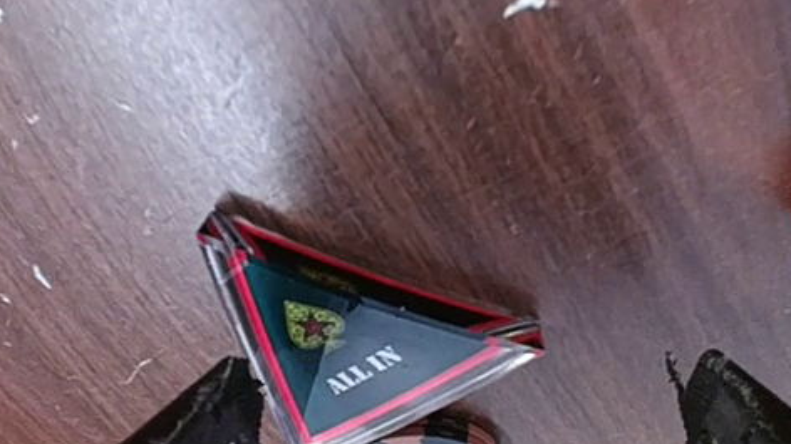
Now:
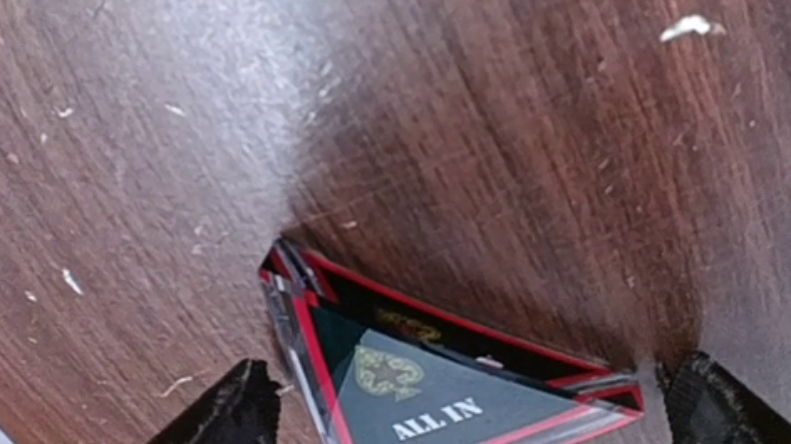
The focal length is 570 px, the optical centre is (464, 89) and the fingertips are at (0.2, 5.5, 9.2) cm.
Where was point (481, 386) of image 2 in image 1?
[396, 332]
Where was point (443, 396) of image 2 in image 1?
[365, 345]
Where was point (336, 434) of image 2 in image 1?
[279, 395]
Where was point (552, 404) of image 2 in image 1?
[461, 346]
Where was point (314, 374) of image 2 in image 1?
[253, 334]
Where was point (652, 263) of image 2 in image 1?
[530, 211]
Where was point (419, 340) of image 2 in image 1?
[337, 289]
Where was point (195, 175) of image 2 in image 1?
[143, 162]
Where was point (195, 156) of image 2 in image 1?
[142, 145]
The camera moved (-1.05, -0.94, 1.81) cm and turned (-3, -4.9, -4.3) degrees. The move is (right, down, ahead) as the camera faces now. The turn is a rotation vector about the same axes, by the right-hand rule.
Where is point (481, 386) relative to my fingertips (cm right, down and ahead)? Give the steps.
Same point in image 1: (396, 332)
Lens distortion: too large to triangulate
Estimated depth ≈ 8.6 cm
Right of the camera ≈ 0.3 cm
Down from the camera ≈ 4.9 cm
Offset = (right, down, depth) − fingertips = (0.3, 4.9, 8.6) − (0.2, 5.5, 9.2) = (0.1, -0.6, -0.6) cm
Between the fingers? yes
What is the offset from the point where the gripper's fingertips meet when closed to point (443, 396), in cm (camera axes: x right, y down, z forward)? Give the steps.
Same point in image 1: (365, 345)
Lens distortion: too large to triangulate
Estimated depth ≈ 8.7 cm
Right of the camera ≈ -0.4 cm
Down from the camera ≈ 5.2 cm
Offset = (right, down, depth) − fingertips = (-0.4, 5.2, 8.7) − (0.2, 5.5, 9.2) = (-0.6, -0.3, -0.5) cm
Between the fingers? yes
